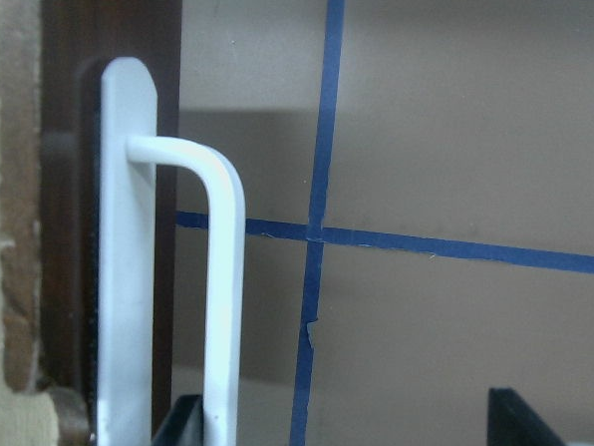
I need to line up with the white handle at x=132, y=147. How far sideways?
Left by 0.063 m.
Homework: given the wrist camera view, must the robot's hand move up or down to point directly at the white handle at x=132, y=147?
Up.
